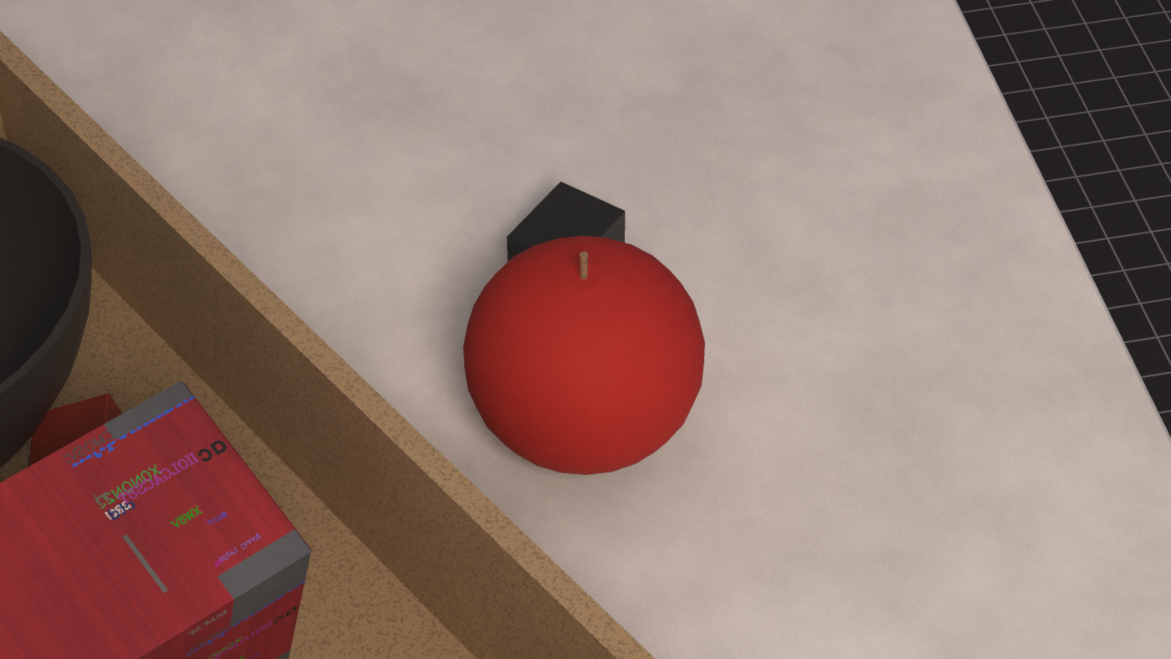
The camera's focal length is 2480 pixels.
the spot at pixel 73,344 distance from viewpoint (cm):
73.7
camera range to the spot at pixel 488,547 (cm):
72.7
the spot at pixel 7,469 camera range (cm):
83.3
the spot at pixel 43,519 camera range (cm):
68.6
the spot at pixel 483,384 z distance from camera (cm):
80.2
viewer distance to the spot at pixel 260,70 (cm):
97.8
